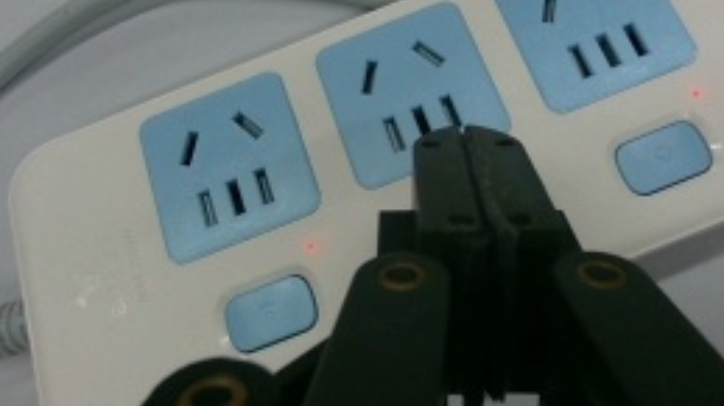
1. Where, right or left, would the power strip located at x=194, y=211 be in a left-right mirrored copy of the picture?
right
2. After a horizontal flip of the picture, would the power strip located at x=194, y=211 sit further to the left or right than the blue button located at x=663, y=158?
right
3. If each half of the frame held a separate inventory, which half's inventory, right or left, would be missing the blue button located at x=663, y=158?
left
